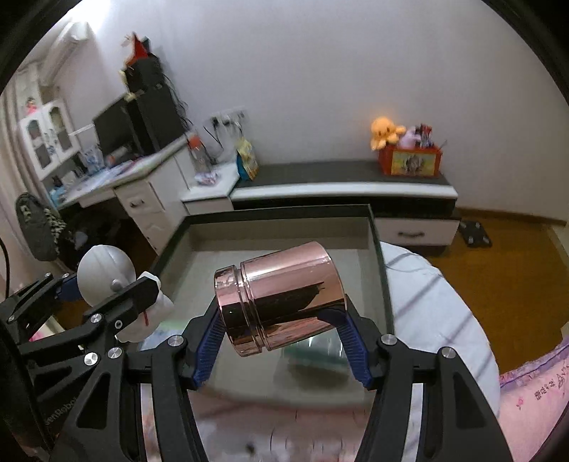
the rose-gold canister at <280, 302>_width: 48 millimetres
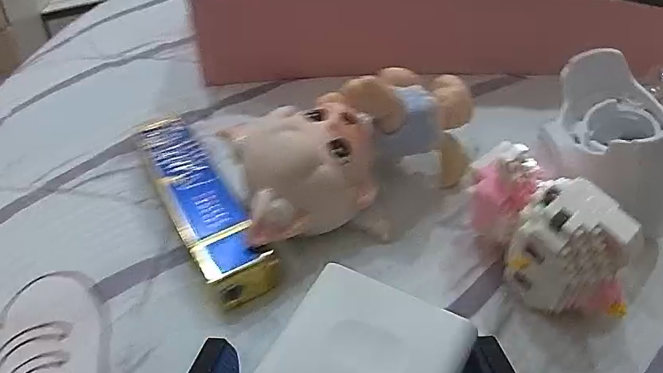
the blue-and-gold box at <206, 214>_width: 20 millimetres
